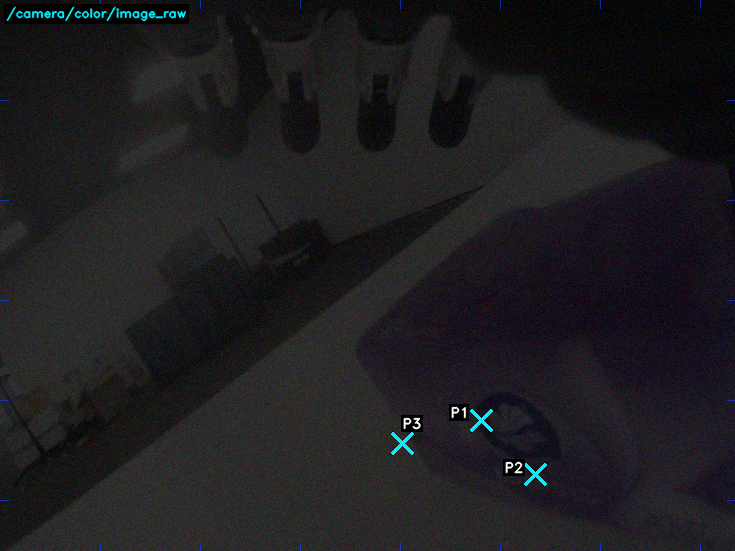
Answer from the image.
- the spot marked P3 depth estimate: 23.2 centimeters.
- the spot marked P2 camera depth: 12.8 centimeters.
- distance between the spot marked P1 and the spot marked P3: 11.0 centimeters.
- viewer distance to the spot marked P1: 13.1 centimeters.
